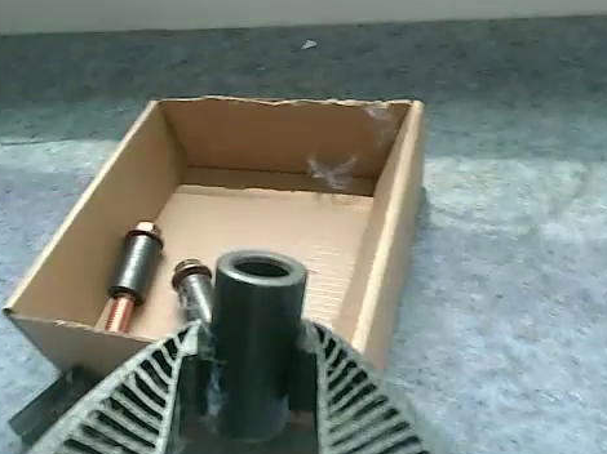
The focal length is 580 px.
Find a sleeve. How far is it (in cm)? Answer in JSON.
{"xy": [258, 303], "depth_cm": 10.2}
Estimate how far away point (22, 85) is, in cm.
49.0
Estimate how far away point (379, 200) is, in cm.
27.8
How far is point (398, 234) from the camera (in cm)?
23.9
